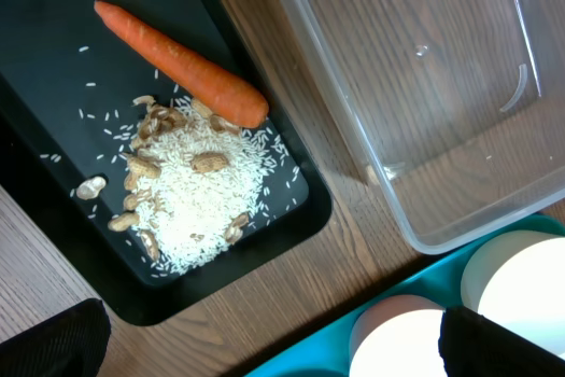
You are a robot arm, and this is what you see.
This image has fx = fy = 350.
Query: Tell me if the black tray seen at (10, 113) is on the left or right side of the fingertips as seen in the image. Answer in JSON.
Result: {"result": "left"}
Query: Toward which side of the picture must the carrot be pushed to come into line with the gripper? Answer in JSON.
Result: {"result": "right"}
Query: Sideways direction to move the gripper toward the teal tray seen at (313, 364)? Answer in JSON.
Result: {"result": "right"}
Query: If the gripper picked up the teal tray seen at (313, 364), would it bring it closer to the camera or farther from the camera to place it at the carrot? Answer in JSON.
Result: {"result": "closer"}
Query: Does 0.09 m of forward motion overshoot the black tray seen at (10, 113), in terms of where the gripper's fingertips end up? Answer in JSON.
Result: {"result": false}
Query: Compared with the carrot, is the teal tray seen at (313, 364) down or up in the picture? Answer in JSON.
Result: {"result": "down"}
